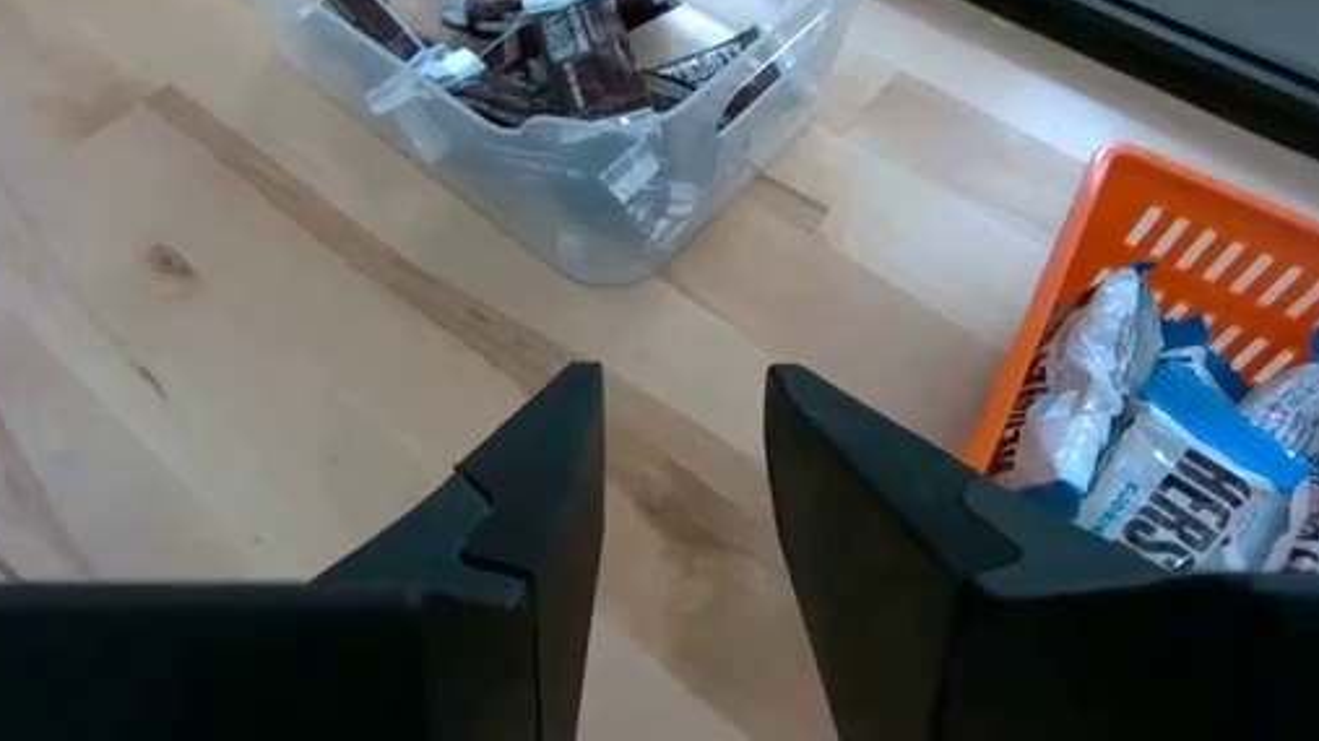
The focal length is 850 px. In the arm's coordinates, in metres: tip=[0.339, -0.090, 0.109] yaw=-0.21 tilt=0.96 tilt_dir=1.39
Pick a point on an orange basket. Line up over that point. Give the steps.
Orange basket: pixel (1263, 271)
Going straight down, the gripper lands at: (684, 619)
Error right in the image ≈ 0.152 m
Error up in the image ≈ 0.076 m
Image right, in the arm's axes = (cos(yaw), sin(yaw)) = (cos(-0.21), sin(-0.21)) = (0.978, -0.208)
Image up, in the arm's axes = (-sin(yaw), cos(yaw)) = (0.208, 0.978)
Move = error right · image right + error up · image up = 0.152 · (0.978, -0.208) + 0.076 · (0.208, 0.978) = (0.164, 0.043) m
Target = tip + move = (0.339, -0.090) + (0.164, 0.043) = (0.503, -0.047) m
Distance to move = √(0.164² + 0.043²) = 0.170 m
Lined up before the move (within 0.02 m)? 0.170 ≥ 0.02, so no
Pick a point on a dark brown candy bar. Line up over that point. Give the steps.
Dark brown candy bar: pixel (487, 9)
Going straight down, the gripper lands at: (684, 619)
Error right in the image ≈ -0.064 m
Error up in the image ≈ 0.204 m
Image right, in the arm's axes = (cos(yaw), sin(yaw)) = (cos(-0.21), sin(-0.21)) = (0.978, -0.208)
Image up, in the arm's axes = (-sin(yaw), cos(yaw)) = (0.208, 0.978)
Move = error right · image right + error up · image up = -0.064 · (0.978, -0.208) + 0.204 · (0.208, 0.978) = (-0.020, 0.213) m
Target = tip + move = (0.339, -0.090) + (-0.020, 0.213) = (0.319, 0.123) m
Distance to move = √((-0.020)² + 0.213²) = 0.214 m
Lined up before the move (within 0.02 m)? 0.214 ≥ 0.02, so no
